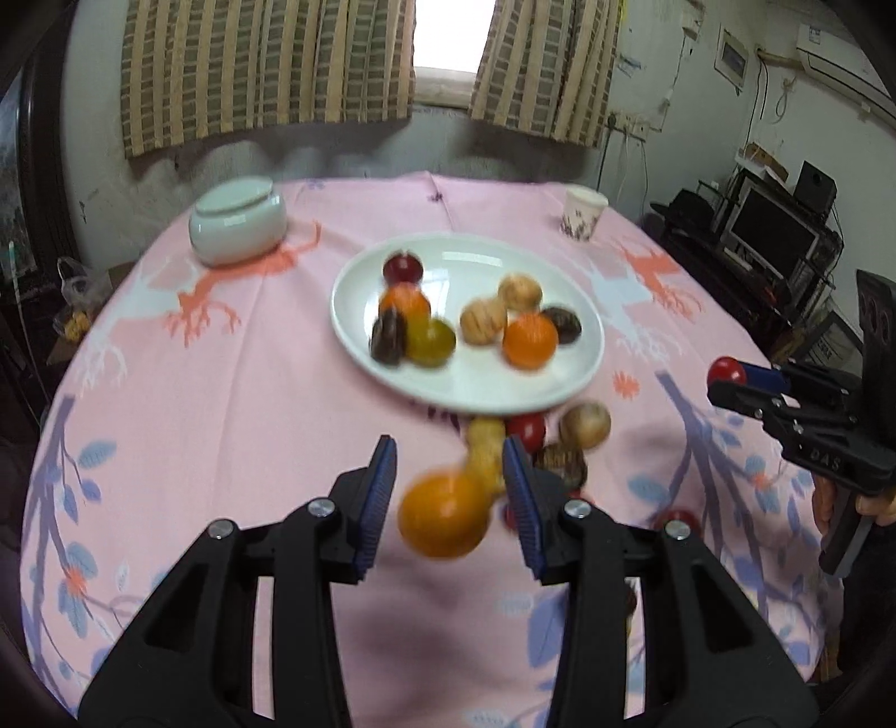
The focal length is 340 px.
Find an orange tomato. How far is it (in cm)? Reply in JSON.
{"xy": [402, 297], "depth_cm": 28.4}
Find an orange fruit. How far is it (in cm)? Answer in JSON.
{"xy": [530, 340], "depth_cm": 27.2}
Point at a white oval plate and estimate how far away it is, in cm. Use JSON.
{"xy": [465, 269], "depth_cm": 38.9}
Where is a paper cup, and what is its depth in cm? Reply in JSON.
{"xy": [583, 208], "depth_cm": 46.0}
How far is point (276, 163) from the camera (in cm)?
84.1
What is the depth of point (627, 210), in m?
1.216
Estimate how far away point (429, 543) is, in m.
0.109
